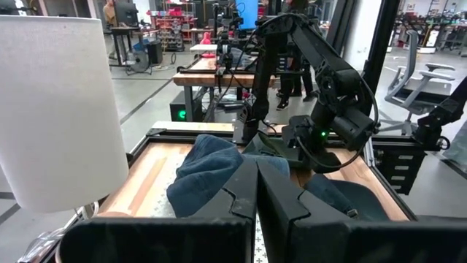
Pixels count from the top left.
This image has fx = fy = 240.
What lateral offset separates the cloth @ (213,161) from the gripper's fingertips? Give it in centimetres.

left 4.8

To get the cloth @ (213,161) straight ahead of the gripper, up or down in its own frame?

down

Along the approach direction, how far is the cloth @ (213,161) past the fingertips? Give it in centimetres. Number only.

26.9

